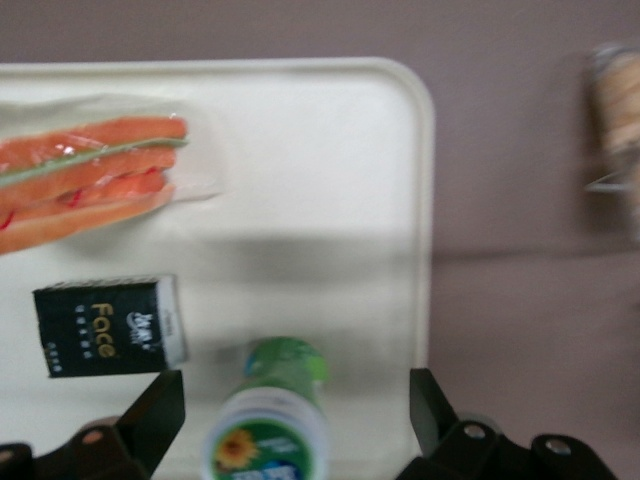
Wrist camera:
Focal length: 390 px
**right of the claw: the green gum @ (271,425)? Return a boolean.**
false

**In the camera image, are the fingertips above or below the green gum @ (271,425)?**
above

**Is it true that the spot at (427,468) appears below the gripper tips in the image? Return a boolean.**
true

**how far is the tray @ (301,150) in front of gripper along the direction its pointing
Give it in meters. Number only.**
0.082

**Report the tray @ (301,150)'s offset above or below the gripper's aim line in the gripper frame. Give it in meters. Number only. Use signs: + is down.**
-0.096

